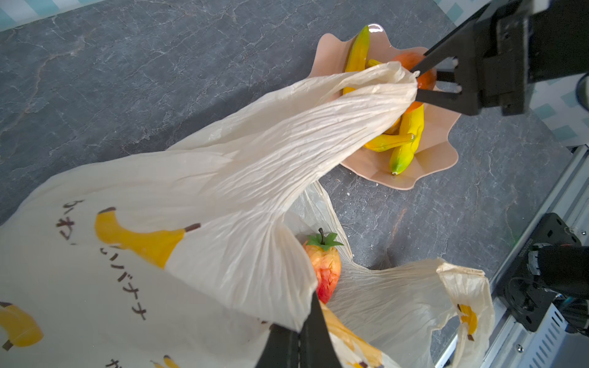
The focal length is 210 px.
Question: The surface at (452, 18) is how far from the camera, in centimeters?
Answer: approximately 49.7 cm

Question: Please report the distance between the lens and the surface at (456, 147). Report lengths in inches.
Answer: approximately 15.1 in

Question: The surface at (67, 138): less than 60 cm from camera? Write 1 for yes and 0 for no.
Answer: 1

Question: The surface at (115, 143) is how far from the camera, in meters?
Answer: approximately 0.280 m

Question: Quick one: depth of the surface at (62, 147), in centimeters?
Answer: approximately 26.7 cm

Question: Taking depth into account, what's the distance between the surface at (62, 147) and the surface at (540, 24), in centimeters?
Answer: approximately 49.4 cm

